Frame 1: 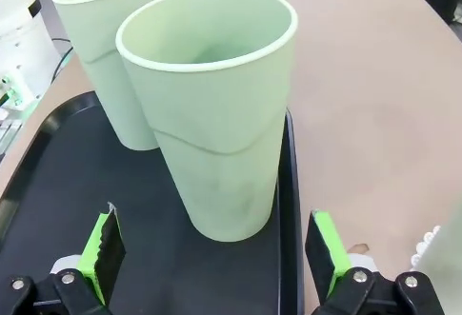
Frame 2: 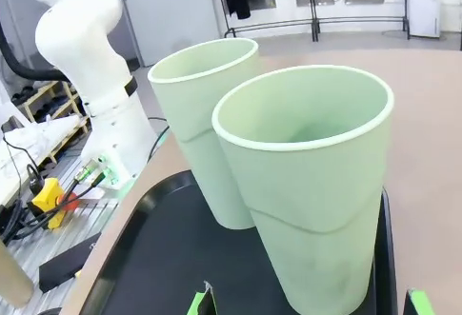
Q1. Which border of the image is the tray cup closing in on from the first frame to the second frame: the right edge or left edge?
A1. right edge

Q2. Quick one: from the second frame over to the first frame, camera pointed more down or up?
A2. down

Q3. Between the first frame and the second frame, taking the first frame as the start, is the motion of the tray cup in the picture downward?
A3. yes

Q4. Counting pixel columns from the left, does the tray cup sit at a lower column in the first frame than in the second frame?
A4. yes

